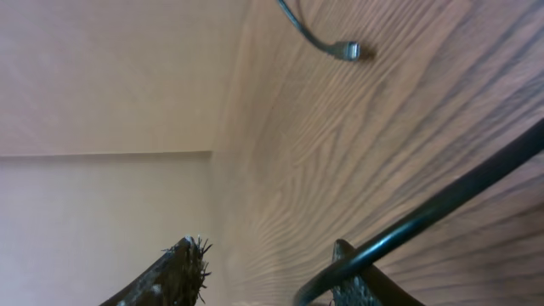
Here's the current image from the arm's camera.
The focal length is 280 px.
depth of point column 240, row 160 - 479 millimetres.
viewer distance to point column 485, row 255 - 112 millimetres.
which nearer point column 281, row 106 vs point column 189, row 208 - Point column 281, row 106.
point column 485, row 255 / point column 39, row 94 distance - 592 millimetres.
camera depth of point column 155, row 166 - 778 millimetres.
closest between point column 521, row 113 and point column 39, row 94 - Point column 521, row 113.
